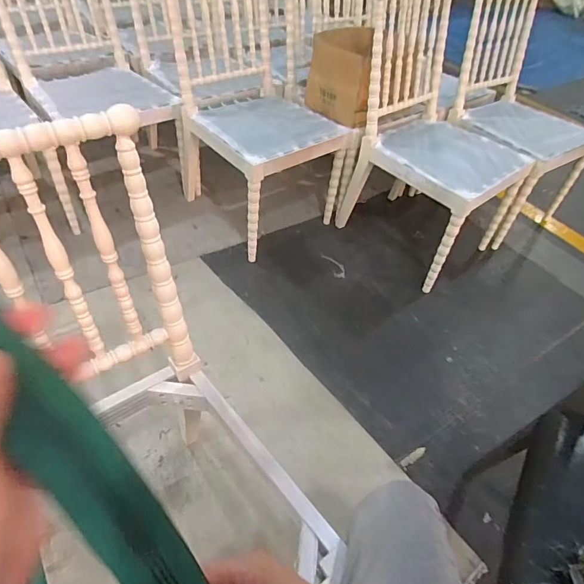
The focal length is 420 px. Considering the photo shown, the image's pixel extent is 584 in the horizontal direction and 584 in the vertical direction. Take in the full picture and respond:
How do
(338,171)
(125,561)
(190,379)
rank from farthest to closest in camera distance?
(338,171) > (190,379) > (125,561)

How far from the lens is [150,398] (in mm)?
783

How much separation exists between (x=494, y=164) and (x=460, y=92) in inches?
17.81

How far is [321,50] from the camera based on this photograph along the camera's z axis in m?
1.487

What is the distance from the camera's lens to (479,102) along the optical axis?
1880 mm

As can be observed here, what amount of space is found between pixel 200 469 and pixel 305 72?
151.3 centimetres

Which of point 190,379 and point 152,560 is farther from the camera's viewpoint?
point 190,379

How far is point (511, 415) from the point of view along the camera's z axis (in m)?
1.252

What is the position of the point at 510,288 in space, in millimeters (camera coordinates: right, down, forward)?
(831, -14, 1610)

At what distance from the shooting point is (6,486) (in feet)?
0.692

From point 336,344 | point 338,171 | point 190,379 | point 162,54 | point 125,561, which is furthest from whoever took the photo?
point 162,54

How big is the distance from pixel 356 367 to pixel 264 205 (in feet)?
2.974

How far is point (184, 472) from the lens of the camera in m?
1.088

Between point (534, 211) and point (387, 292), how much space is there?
3.168ft

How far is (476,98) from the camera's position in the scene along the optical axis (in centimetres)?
187.8

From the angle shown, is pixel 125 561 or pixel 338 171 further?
pixel 338 171

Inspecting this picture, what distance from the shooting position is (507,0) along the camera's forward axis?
1.548 metres

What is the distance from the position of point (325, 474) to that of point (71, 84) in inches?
66.73

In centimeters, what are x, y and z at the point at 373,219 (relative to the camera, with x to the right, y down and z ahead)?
(35.1, -31.3, 181.8)

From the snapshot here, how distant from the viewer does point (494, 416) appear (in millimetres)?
1253

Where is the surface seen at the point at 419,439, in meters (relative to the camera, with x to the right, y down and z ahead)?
(0.363, 0.419, 1.208)

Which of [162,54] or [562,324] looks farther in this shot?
[162,54]

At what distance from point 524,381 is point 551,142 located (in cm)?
86.9
